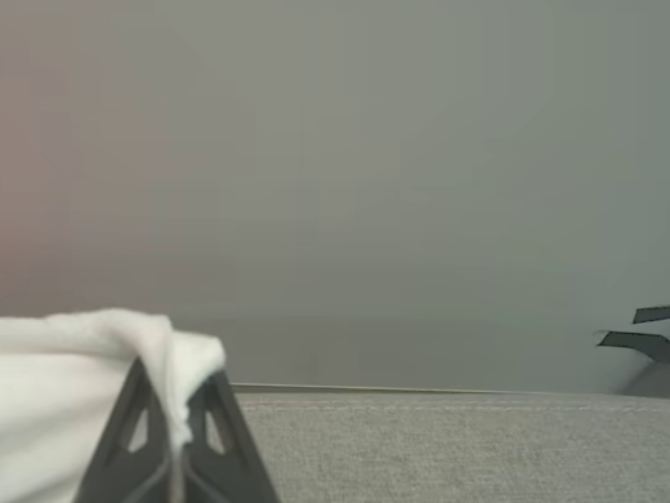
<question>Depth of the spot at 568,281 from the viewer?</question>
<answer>About 48.9 centimetres</answer>
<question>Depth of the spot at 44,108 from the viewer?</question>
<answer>About 32.4 centimetres</answer>
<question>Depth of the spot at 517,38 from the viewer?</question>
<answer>About 34.3 centimetres</answer>
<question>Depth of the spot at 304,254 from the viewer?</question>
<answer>About 43.2 centimetres</answer>
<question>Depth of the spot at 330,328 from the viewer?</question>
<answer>About 49.3 centimetres</answer>
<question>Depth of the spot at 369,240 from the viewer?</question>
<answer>About 43.2 centimetres</answer>
